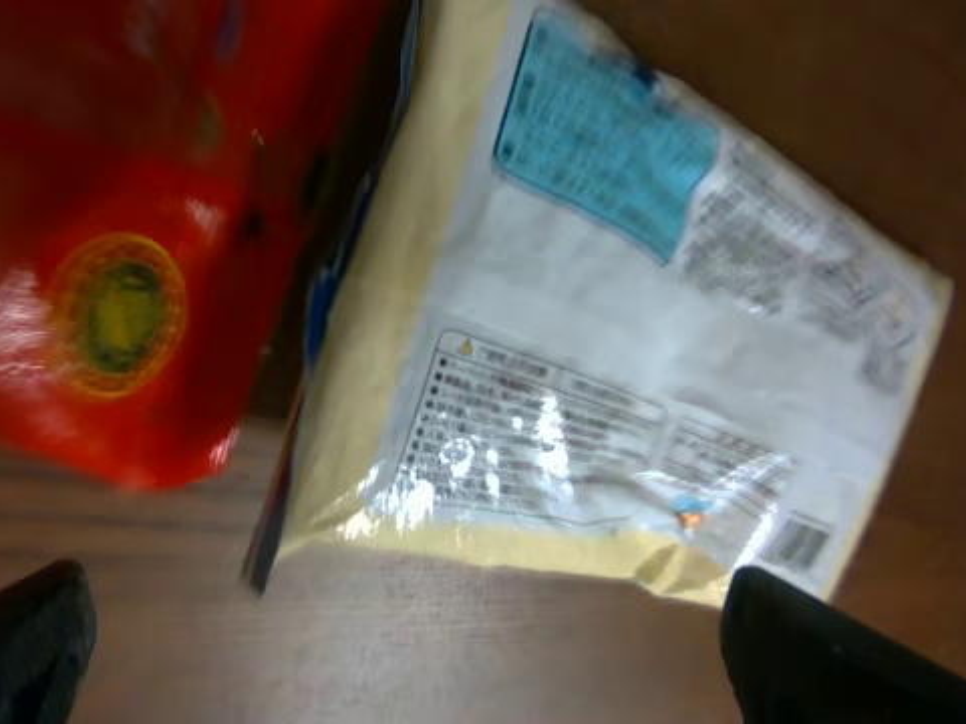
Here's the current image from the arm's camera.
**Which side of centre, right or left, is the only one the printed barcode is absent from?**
Left.

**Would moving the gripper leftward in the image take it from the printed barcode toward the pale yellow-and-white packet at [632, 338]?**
Yes.

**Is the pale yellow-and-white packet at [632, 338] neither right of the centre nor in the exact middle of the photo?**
No.

